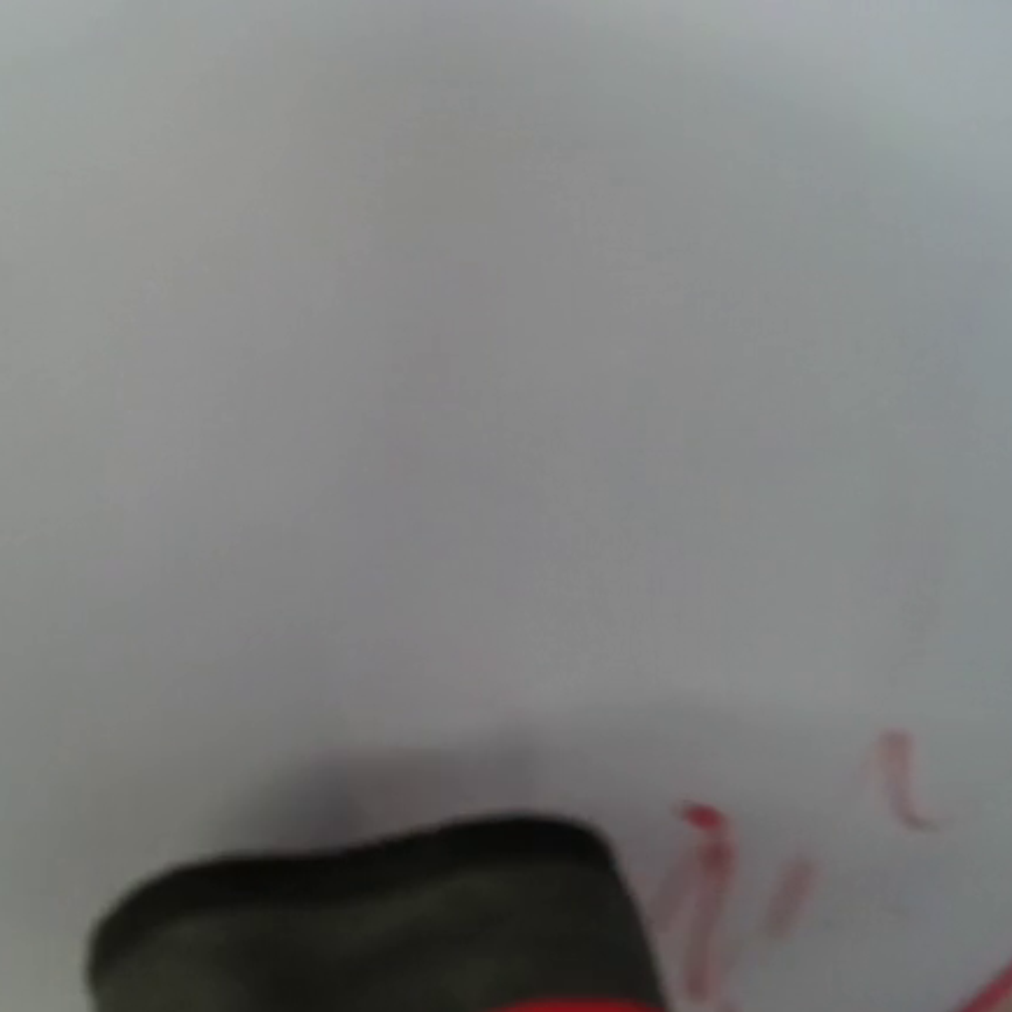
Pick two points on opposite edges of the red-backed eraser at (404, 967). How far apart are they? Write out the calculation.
Real span ~ 3.9 cm
Edges: (87, 967), (654, 967)
Apparent span = 654 - 87 = 567 px
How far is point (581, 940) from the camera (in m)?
0.08
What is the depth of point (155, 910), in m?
0.08
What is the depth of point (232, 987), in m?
0.07
